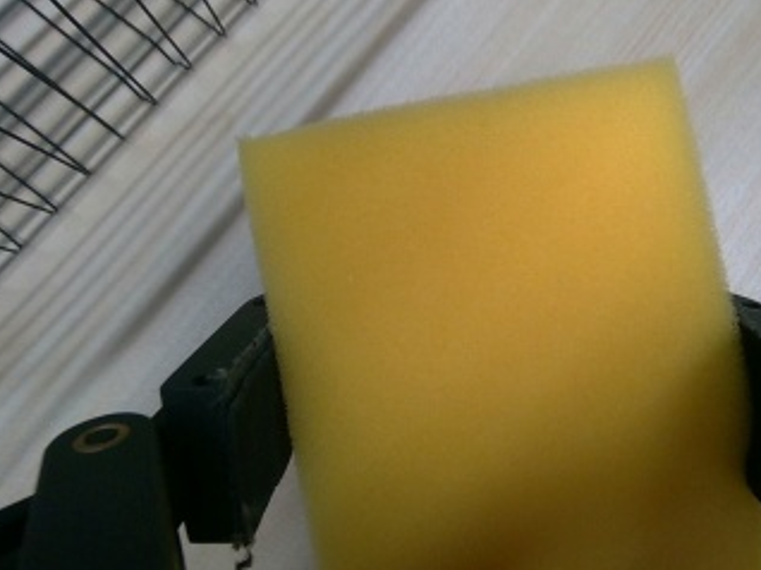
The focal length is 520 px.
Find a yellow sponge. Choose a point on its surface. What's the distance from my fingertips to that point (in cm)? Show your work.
Where the fingertips would meet: at (496, 317), depth: about 11.4 cm
Yellow sponge: at (498, 305), depth: about 7.4 cm
Ahead = object depth - fingertip depth = 7.4 - 11.4 = -4.0 cm
Right of the fingertips: about -0.3 cm
Down from the fingertips: about -0.4 cm
Total distance = sqrt(ahead^2 + right^2 + down^2) = sqrt((-4.0)^2 + (-0.3)^2 + (-0.4)^2) = 4.0 cm
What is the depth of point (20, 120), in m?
0.141
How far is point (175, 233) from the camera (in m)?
0.142
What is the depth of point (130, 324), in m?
0.139
